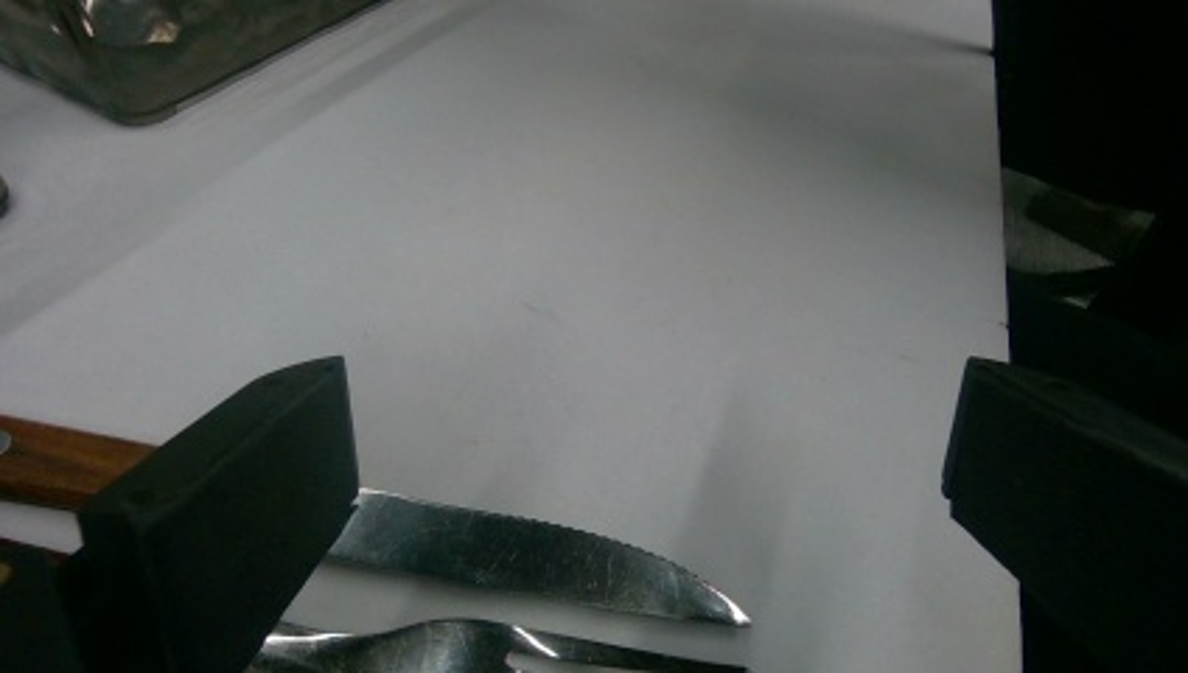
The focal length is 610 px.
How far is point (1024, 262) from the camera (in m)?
1.295
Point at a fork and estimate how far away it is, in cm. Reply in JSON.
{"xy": [463, 646], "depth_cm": 11.1}
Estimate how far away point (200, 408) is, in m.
0.131
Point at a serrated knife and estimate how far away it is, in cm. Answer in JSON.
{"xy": [533, 553], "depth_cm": 12.3}
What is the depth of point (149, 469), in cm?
6.2
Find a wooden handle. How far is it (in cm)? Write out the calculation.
Position in the image: (54, 464)
Edge pixels: (62, 507), (77, 430)
Size in the image = sqrt((77 - 62)^2 + (507 - 430)^2) = 78 px
Actual size ≈ 1.4 cm
Depth = focal length * actual size / size in the image = 610 * 1.4 / 78 = 10.9 cm
